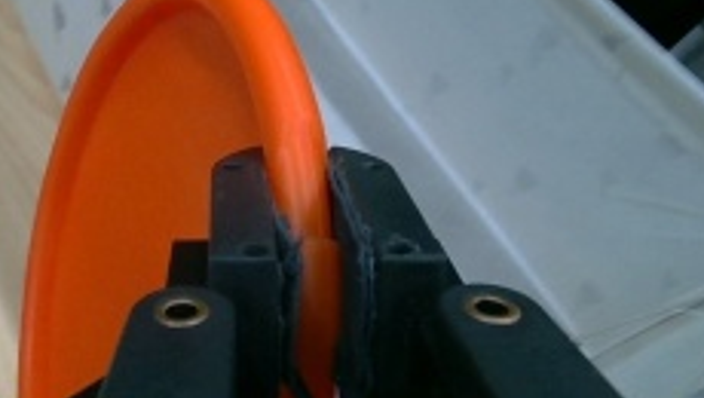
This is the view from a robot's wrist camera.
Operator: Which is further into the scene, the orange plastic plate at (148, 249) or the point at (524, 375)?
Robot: orange plastic plate at (148, 249)
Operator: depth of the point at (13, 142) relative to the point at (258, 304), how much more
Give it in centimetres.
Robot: 32.9
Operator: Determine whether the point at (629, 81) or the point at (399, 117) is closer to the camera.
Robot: point at (629, 81)
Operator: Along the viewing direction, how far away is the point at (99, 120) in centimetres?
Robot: 21.6
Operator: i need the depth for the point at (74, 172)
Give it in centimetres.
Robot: 22.4
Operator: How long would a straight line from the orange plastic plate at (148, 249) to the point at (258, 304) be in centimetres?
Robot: 12.8
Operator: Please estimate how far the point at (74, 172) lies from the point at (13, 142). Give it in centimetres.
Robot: 22.4
